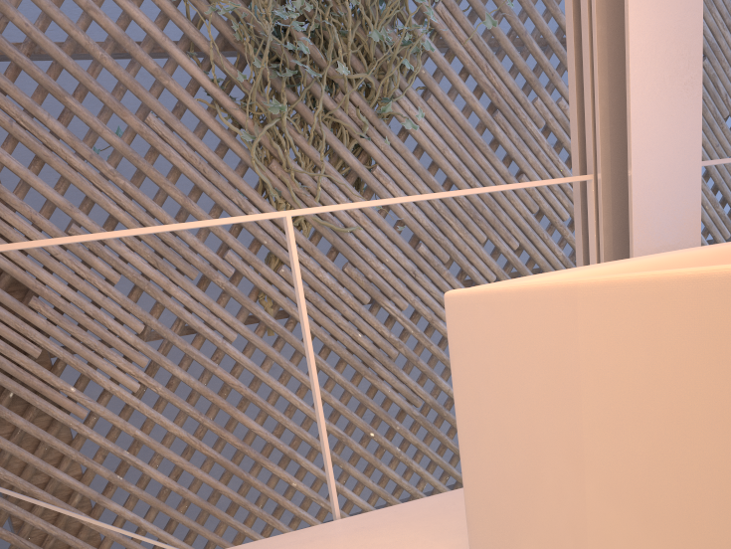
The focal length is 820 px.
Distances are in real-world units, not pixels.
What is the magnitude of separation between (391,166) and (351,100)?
9.0 inches

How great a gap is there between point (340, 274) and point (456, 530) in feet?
6.05

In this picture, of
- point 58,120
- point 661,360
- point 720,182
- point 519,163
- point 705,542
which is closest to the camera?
point 705,542

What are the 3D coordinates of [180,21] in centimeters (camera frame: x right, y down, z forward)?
(-53, -66, 281)

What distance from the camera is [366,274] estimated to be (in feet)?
10.1

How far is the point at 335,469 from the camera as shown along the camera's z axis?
444 centimetres

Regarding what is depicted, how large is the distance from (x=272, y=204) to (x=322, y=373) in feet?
5.51

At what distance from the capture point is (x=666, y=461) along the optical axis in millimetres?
722

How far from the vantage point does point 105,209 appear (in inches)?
104

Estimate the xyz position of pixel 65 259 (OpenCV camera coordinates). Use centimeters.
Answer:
(-86, -3, 257)

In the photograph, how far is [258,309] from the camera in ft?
9.34

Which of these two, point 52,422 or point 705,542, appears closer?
point 705,542

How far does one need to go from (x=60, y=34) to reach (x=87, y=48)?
5.06ft

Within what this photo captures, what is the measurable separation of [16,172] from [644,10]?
173cm

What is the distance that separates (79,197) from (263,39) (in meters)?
1.57

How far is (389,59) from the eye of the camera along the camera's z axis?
3.17 metres

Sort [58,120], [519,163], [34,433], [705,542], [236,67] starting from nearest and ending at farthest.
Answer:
[705,542], [34,433], [58,120], [236,67], [519,163]

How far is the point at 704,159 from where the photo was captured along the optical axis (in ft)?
12.8

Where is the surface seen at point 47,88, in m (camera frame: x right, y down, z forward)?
(-0.86, -0.46, 2.61)

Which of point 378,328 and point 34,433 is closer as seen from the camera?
point 34,433

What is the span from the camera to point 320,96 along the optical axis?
2.94 m

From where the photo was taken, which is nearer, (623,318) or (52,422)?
(623,318)

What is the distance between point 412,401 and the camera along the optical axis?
3122mm
